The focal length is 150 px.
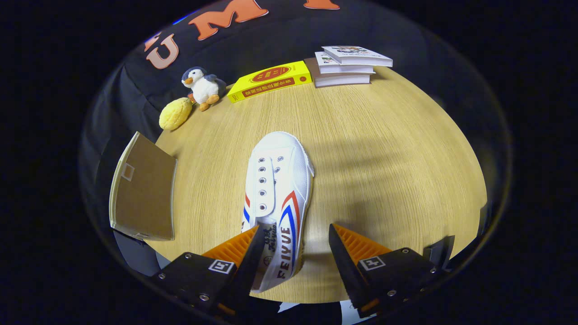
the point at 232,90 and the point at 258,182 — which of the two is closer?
the point at 258,182

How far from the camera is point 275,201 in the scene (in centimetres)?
15.7

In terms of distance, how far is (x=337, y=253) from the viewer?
0.099m

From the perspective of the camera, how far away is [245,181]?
236mm

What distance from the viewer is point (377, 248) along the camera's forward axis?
0.269 ft

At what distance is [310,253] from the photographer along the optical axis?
0.518 ft

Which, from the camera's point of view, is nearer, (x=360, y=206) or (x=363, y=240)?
(x=363, y=240)

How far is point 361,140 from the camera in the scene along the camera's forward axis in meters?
0.223

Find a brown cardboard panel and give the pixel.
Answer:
(143, 192)

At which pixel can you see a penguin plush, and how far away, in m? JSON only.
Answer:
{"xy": [203, 86], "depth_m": 0.392}

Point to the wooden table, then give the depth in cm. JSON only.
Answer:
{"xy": [384, 148], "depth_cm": 20.5}

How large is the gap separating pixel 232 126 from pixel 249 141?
0.325 feet

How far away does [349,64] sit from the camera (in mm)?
260

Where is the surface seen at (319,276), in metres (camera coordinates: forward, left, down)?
(0.137, -0.033, 0.156)

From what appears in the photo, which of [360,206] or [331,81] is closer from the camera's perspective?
[360,206]

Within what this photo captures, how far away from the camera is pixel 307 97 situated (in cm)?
32.0

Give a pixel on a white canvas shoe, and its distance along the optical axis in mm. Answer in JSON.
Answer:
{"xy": [280, 180], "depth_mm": 168}

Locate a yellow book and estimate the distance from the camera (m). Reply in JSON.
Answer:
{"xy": [270, 81], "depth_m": 0.350}

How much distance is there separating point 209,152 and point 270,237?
27.2 centimetres

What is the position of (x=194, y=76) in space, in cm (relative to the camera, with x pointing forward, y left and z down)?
(34.7, 37.0, -39.0)

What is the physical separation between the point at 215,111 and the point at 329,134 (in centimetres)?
39.8

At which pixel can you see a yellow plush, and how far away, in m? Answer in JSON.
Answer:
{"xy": [175, 113], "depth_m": 0.417}

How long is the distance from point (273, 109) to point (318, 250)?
1.095 ft
